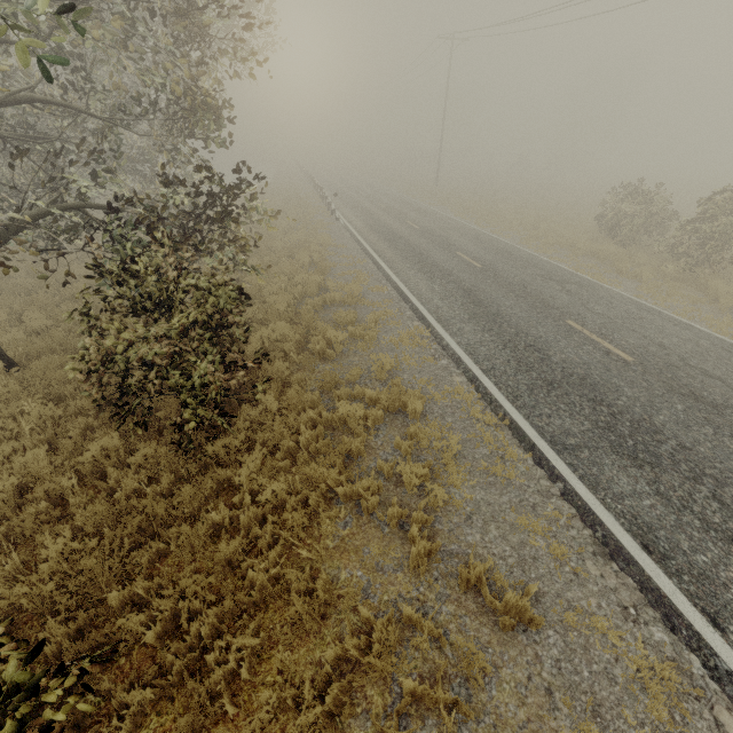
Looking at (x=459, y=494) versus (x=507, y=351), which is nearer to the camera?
(x=459, y=494)

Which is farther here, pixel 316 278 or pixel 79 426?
pixel 316 278

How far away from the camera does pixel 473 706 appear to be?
11.6 ft

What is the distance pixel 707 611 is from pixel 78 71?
13662 millimetres

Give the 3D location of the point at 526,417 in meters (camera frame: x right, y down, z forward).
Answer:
(3.02, 0.96, 6.93)

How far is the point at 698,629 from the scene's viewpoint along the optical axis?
3.97 m

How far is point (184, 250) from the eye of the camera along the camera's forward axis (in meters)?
6.11

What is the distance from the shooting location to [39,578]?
470 cm

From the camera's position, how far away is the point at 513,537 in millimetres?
5027

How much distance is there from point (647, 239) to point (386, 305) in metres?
15.1

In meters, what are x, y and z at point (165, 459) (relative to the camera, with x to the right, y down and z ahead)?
(-3.22, 1.50, 5.88)

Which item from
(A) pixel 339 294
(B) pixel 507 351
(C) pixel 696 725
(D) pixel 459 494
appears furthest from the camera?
(A) pixel 339 294

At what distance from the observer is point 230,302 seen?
6098 millimetres

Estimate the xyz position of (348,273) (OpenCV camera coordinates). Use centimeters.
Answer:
(-71, -372, 1462)

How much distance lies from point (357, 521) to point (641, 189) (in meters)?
21.0

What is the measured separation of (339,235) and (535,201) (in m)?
20.0

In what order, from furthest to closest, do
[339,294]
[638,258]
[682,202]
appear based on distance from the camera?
[682,202]
[638,258]
[339,294]

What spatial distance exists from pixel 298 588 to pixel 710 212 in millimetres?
18233

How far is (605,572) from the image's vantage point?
4621 millimetres

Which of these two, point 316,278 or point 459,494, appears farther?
point 316,278

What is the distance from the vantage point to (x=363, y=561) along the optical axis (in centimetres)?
477

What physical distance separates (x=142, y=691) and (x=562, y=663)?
13.7ft

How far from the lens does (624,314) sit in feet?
35.6
